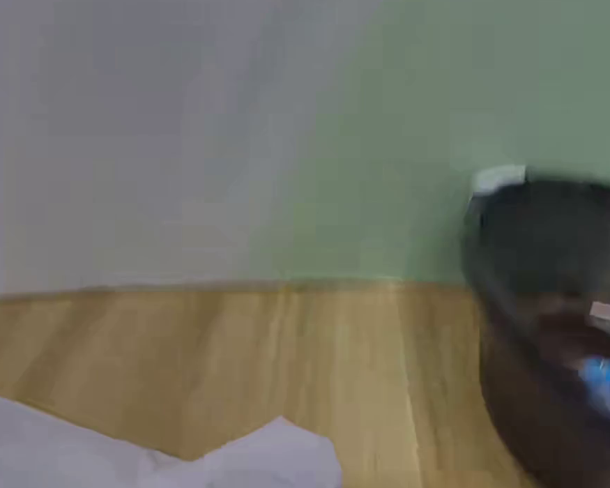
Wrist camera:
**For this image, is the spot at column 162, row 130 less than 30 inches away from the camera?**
yep

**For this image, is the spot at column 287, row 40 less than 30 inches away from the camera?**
yep

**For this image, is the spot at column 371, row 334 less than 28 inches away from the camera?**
yep

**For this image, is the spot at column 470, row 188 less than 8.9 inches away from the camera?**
nope

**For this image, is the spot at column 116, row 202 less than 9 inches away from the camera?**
nope

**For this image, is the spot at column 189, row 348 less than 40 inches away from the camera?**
yep

